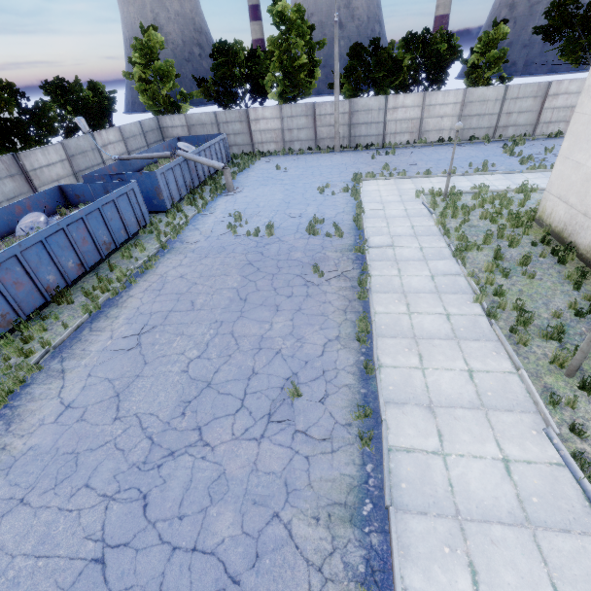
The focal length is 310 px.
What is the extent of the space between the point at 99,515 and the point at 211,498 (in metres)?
1.91

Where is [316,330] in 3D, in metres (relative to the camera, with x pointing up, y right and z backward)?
(-0.95, 0.58, -8.64)

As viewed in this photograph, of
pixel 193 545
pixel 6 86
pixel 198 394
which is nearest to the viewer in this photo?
pixel 193 545

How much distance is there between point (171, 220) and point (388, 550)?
16.1 m

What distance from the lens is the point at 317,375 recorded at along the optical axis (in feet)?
23.9

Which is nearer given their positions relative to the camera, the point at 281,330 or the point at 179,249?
the point at 281,330

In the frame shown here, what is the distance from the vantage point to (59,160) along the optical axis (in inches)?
723

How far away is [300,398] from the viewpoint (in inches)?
272

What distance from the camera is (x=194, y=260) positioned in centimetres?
1265

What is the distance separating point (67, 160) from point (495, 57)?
33697 mm

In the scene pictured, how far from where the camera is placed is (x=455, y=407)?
21.0 feet

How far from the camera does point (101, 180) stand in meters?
16.8

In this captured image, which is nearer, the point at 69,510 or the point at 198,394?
the point at 69,510

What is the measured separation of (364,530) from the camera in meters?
4.87

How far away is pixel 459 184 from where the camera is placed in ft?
56.7

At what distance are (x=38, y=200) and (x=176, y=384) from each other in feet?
43.8

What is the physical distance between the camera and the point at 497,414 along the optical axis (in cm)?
621

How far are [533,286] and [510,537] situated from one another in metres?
7.28

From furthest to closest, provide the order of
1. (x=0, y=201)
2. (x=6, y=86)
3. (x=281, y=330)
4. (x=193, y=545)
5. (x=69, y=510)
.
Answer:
(x=6, y=86) > (x=0, y=201) > (x=281, y=330) > (x=69, y=510) > (x=193, y=545)

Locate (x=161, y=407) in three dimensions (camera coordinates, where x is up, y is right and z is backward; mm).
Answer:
(-2519, -3000, -7008)

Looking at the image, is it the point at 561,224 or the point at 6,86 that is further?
the point at 6,86

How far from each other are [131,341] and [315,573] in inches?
280

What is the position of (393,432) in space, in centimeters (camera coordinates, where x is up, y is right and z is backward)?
(-262, 188, -602)
